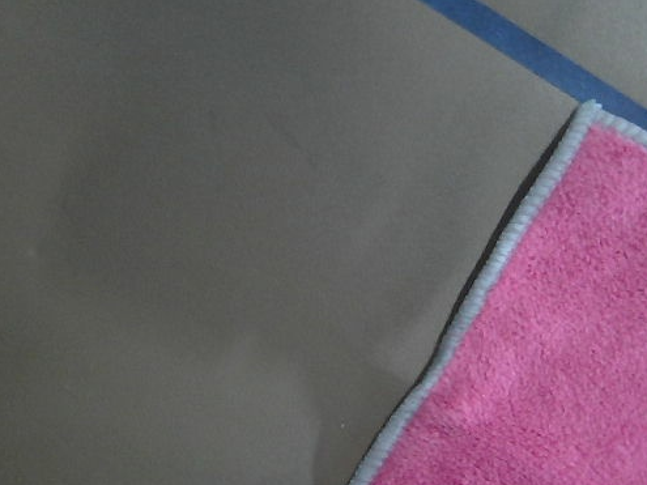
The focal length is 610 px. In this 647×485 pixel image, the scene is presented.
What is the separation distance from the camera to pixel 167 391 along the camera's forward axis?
0.203 metres

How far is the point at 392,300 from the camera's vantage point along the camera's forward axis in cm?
20.2

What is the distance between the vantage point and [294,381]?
0.665ft

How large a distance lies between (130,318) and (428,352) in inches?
3.90

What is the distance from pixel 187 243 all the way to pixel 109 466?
7.8 cm

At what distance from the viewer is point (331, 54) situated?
7.87 inches

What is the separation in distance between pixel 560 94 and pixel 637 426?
0.115m

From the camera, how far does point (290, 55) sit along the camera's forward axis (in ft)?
0.655

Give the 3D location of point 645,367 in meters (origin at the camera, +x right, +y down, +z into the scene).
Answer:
(0.108, 0.042, 0.200)

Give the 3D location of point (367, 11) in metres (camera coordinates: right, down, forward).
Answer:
(0.015, -0.076, 0.199)

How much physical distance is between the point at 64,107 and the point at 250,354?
0.100 m

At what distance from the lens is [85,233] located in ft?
0.659

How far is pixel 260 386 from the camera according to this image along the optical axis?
203 mm

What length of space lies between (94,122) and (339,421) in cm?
12.7

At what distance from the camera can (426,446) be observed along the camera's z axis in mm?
201

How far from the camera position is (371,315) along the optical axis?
0.202 meters

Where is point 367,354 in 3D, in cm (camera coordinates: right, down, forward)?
(1.5, 3.8, 20.3)

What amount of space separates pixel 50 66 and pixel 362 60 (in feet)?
0.329
